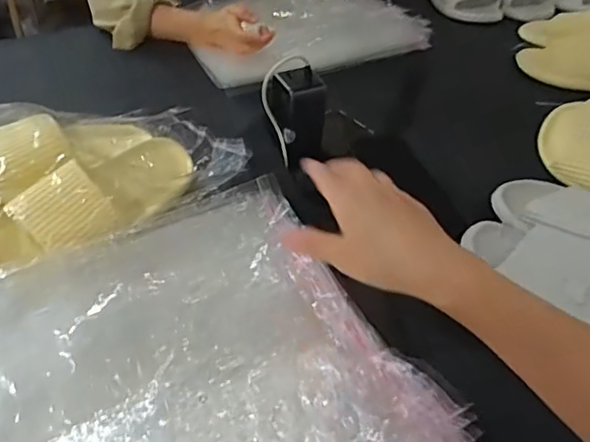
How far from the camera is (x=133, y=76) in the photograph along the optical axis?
0.950 m

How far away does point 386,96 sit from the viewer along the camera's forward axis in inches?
32.95

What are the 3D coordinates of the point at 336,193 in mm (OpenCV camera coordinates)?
(28, -21, 392)

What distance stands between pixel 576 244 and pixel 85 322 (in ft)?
1.530

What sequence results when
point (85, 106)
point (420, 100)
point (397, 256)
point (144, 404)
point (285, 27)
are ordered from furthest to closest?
point (285, 27)
point (85, 106)
point (420, 100)
point (144, 404)
point (397, 256)

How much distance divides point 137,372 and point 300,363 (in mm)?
133

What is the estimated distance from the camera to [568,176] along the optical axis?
2.226 ft

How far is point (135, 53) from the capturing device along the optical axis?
94.9 centimetres

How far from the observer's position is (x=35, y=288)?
0.444 m

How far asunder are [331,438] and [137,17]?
30.92 inches

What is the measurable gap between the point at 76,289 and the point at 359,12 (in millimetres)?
811

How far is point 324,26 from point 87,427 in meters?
0.858

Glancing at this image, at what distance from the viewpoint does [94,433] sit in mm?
399

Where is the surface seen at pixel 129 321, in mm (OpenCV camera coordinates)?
(-142, 84, 448)

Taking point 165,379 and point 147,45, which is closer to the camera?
point 165,379

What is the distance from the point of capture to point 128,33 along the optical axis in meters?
0.903

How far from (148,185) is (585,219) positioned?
1.525 feet

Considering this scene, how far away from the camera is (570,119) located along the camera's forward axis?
0.689 m

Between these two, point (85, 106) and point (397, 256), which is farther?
point (85, 106)

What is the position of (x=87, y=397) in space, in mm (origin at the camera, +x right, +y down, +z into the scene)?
(-163, 136, 417)

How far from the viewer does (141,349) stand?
0.443 meters

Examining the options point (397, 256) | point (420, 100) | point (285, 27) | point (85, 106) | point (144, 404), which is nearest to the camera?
point (397, 256)

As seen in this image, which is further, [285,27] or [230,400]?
[285,27]
